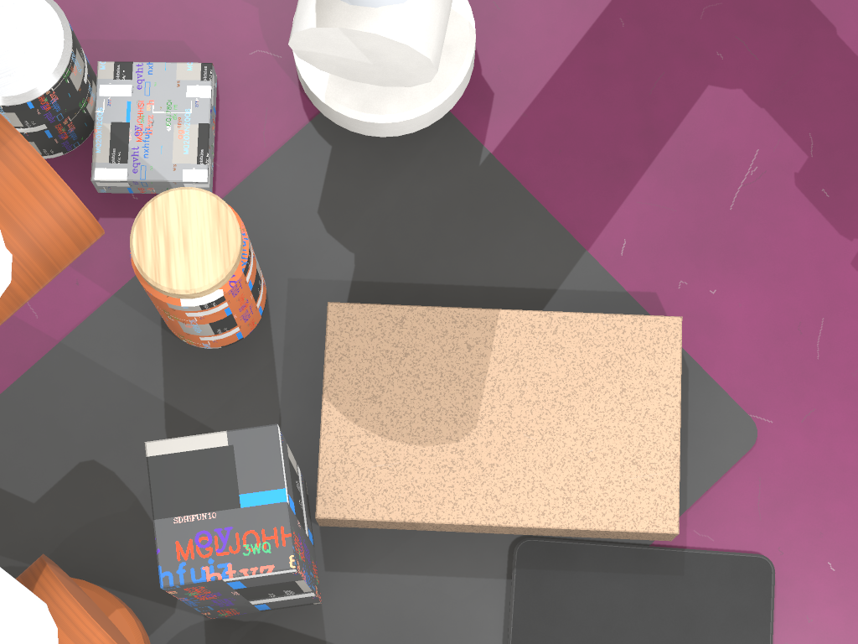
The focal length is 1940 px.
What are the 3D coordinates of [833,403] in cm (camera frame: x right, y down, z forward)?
(24.6, 5.0, 117.9)

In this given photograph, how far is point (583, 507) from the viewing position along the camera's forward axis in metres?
1.12

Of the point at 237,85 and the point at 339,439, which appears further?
the point at 237,85

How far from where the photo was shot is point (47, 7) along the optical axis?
44.14 inches

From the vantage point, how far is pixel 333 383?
3.745 ft

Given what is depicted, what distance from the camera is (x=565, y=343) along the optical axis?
114.6 centimetres

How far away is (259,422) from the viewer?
46.33 inches

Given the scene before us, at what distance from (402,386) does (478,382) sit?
0.04m

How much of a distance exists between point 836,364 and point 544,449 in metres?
0.20

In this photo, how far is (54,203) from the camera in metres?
0.94

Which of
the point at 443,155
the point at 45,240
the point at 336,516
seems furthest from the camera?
the point at 443,155

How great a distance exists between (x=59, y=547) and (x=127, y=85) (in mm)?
286

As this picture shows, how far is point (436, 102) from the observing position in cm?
118.6

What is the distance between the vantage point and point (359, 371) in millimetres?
1143

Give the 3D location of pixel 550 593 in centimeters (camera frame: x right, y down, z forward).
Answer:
(7.1, 16.0, 114.5)

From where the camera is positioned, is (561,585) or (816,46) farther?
(816,46)

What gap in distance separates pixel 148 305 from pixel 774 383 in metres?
0.39
